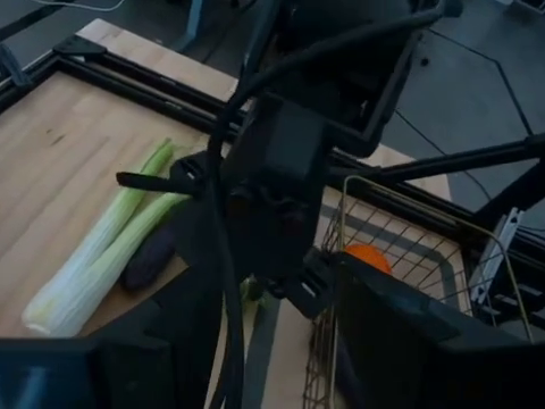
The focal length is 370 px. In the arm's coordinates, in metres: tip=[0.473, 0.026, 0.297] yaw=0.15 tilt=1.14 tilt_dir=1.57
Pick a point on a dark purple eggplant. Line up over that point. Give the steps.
Dark purple eggplant: at (148, 263)
Going straight down, the gripper lands: below the picture
Gap right in the picture: about -0.042 m
Gap up in the picture: about 0.170 m
Picture right, in the arm's axes = (cos(yaw), sin(yaw)) = (cos(0.15), sin(0.15)) = (0.989, 0.149)
Picture up, in the arm's axes = (-sin(yaw), cos(yaw)) = (-0.149, 0.989)
Move = gap right * picture right + gap up * picture up = -0.042 * (0.989, 0.149) + 0.170 * (-0.149, 0.989) = (-0.067, 0.162) m
Target = tip + move = (0.473, 0.026) + (-0.067, 0.162) = (0.406, 0.188) m
Length of the move = sqrt((-0.067)^2 + 0.162^2) = 0.175 m
Lined up to begin with (within 0.02 m)? 0.175 >= 0.02, so no
